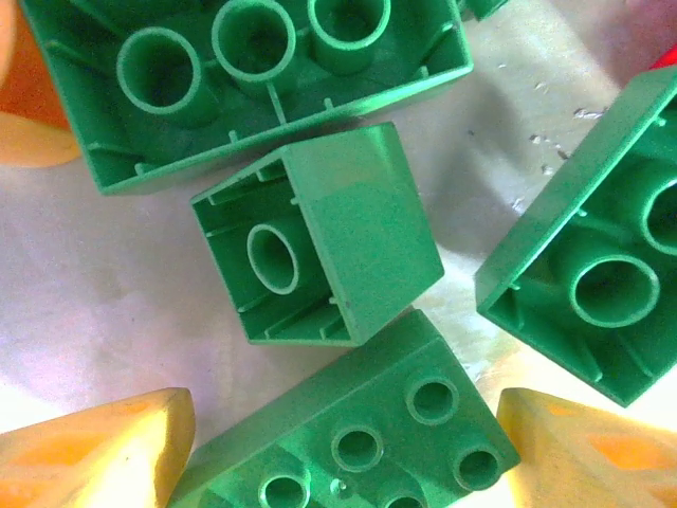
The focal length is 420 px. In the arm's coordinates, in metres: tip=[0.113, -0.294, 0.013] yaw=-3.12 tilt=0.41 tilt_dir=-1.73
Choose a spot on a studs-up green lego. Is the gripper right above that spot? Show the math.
Studs-up green lego: at (360, 423)
Going straight down, the gripper lands at: (343, 383)
Offset right in the image ≈ 0.001 m
Offset up in the image ≈ 0.003 m
Image right, in the arm's axes = (cos(yaw), sin(yaw)) = (cos(-3.12), sin(-3.12)) = (-1.000, -0.022)
Image up, in the arm's axes = (-sin(yaw), cos(yaw)) = (0.022, -1.000)
Move = offset right × image right + offset up × image up = 0.001 × (-1.000, -0.022) + 0.003 × (0.022, -1.000) = (-0.001, -0.003) m
Target = tip + move = (0.113, -0.294) + (-0.001, -0.003) = (0.112, -0.297) m
Length of the move = √((-0.001)² + (-0.003)²) = 0.003 m
Lined up (within 0.02 m)? 0.003 < 0.02, so yes
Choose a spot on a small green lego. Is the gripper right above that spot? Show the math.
Small green lego: at (317, 233)
Going straight down, the gripper lands at: (343, 383)
Offset right in the image ≈ -0.006 m
Offset up in the image ≈ 0.036 m
Image right, in the arm's axes = (cos(yaw), sin(yaw)) = (cos(-3.12), sin(-3.12)) = (-1.000, -0.022)
Image up, in the arm's axes = (-sin(yaw), cos(yaw)) = (0.022, -1.000)
Move = offset right × image right + offset up × image up = -0.006 × (-1.000, -0.022) + 0.036 × (0.022, -1.000) = (0.007, -0.036) m
Target = tip + move = (0.113, -0.294) + (0.007, -0.036) = (0.120, -0.330) m
Length of the move = √(0.007² + (-0.036)²) = 0.037 m
Lined up (within 0.02 m)? 0.037 ≥ 0.02, so no
